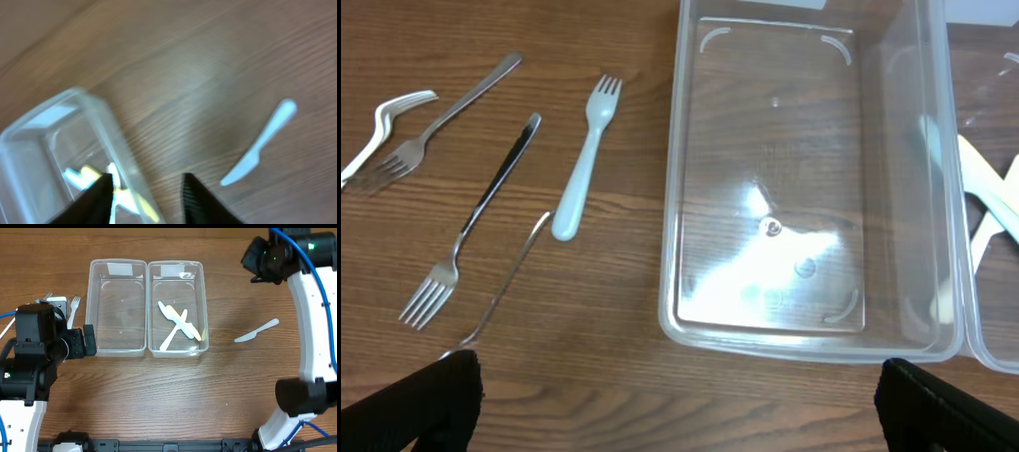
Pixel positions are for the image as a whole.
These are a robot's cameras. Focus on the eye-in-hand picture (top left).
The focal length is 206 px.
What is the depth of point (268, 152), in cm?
33.1
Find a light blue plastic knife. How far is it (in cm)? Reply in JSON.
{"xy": [257, 144], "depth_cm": 33.6}
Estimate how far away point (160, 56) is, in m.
0.382
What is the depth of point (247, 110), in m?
0.341
